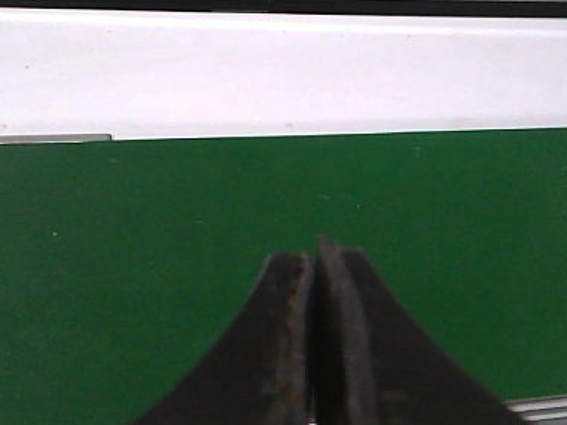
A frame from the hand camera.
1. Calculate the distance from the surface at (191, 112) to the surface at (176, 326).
It's about 20 cm.
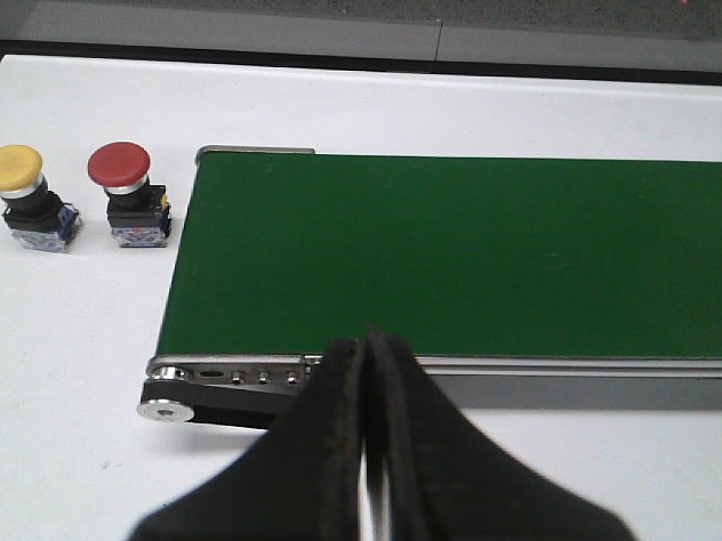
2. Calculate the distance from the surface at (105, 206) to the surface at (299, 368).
It's about 24 cm.
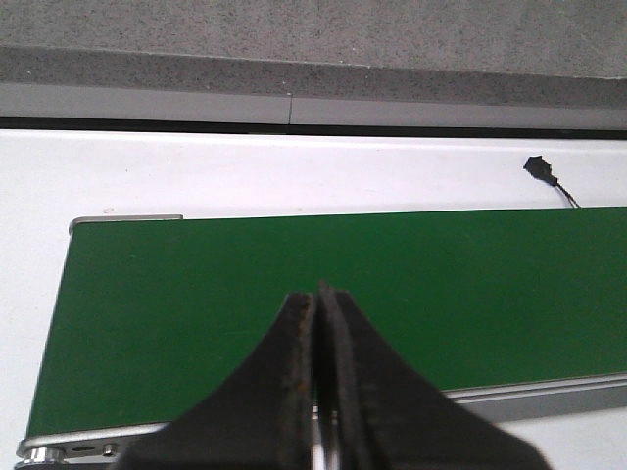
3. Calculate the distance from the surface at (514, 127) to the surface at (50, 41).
It's about 53 cm.
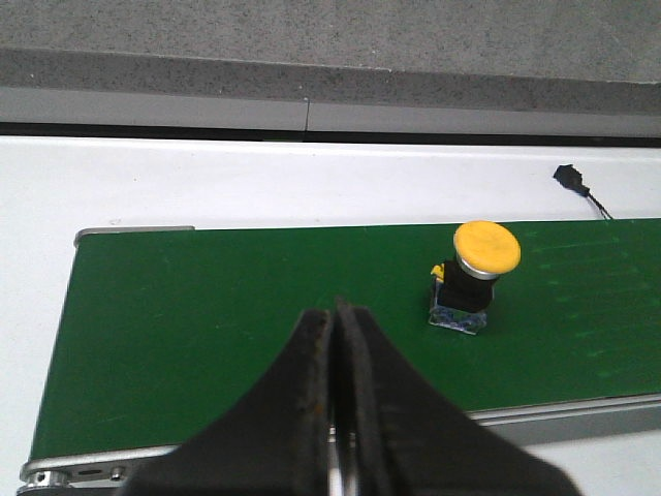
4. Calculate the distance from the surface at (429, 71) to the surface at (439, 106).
It's about 5 cm.
